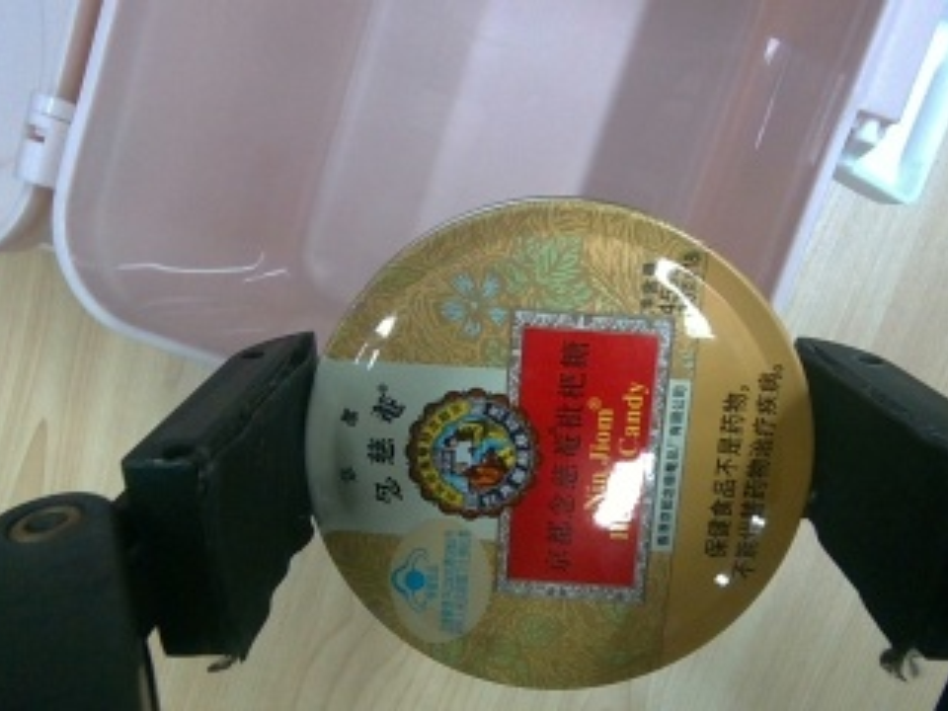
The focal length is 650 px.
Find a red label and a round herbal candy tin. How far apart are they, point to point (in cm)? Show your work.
Red label: pixel (585, 368), depth ≈ 8.4 cm
Round herbal candy tin: pixel (558, 410), depth ≈ 8.5 cm
Gap across the image ≈ 0.6 cm
Depth gap = 8.5 - 8.4 = 0.1 cm
Total distance = sqrt(gap across the image^2 + depth gap^2) = sqrt(0.6^2 + 0.1^2) = 0.6 cm
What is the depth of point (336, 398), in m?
0.088
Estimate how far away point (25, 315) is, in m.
0.283
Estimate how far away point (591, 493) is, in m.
0.087
